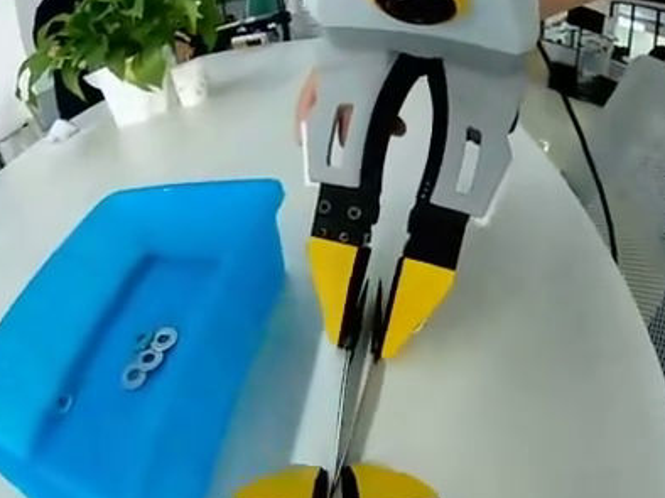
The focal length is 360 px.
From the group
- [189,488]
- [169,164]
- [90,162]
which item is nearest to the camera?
[189,488]

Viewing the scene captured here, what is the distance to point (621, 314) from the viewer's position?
158mm

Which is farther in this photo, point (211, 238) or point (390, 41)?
point (211, 238)

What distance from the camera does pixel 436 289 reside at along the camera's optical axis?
13.1 centimetres

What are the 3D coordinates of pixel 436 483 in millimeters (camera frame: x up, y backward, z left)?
(-84, -105, -39)

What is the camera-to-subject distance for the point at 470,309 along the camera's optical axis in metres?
0.170

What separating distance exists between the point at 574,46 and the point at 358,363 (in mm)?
5608

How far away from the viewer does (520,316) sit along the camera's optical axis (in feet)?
0.539

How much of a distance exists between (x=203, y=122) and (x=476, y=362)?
1.546 ft

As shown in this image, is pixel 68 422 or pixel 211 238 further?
pixel 211 238

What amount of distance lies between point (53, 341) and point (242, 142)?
0.289 m

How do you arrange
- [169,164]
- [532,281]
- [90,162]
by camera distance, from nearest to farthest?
[532,281]
[169,164]
[90,162]

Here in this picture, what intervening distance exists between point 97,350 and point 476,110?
0.709 feet

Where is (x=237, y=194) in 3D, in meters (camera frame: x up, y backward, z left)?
(0.029, -0.178, 0.048)

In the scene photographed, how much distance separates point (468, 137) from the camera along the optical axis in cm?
12.6

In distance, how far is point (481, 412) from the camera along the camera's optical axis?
4.97 inches

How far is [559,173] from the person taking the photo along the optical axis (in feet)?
0.976

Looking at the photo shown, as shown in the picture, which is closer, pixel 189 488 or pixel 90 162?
pixel 189 488

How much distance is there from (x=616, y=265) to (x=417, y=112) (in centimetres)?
31.0

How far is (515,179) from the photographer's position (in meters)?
0.280

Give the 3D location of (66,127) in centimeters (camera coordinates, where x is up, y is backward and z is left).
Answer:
(31.9, -63.9, 61.9)

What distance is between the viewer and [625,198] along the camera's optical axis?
231 mm

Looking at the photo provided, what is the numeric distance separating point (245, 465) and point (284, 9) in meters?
1.913
